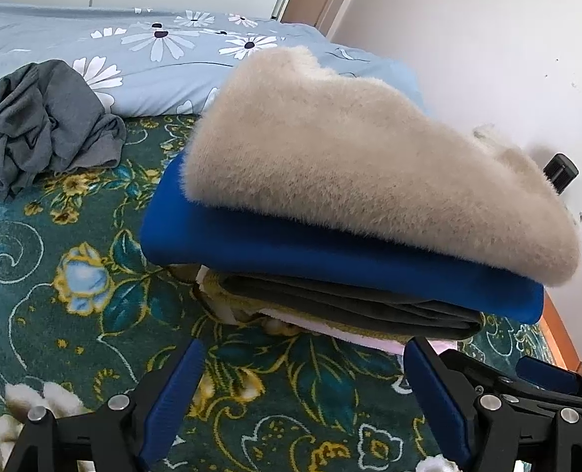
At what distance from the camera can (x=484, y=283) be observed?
0.20 metres

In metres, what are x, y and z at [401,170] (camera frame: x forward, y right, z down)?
(0.176, 0.067, -0.041)

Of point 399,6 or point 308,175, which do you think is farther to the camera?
point 399,6

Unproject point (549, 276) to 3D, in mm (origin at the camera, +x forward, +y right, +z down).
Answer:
(168, 194, 27)

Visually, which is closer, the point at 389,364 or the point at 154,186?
the point at 389,364

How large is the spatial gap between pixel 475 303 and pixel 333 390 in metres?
0.15

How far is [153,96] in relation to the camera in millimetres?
442

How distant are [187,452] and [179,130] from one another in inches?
17.84

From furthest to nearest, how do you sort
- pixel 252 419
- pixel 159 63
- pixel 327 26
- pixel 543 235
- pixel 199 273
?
pixel 327 26
pixel 159 63
pixel 199 273
pixel 252 419
pixel 543 235

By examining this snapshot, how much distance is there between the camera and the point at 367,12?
253.5cm

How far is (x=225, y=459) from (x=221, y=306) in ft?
0.49

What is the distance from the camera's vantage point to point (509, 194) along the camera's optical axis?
0.18m

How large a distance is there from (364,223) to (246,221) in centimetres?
7.8

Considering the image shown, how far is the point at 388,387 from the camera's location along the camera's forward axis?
0.921 feet

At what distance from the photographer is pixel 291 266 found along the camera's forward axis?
0.634ft

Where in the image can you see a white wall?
(528, 41)

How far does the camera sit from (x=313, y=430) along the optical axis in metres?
0.23

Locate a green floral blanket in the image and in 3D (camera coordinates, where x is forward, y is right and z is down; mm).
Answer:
(53, 316), at (224, -232, 72)

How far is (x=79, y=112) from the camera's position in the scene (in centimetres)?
33.3

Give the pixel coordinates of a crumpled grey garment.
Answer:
(38, 126)

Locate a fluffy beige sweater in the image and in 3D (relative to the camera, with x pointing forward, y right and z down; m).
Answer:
(353, 166), at (0.175, 0.037, -0.041)

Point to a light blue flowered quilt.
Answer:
[53, 46]

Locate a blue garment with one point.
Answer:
(328,256)
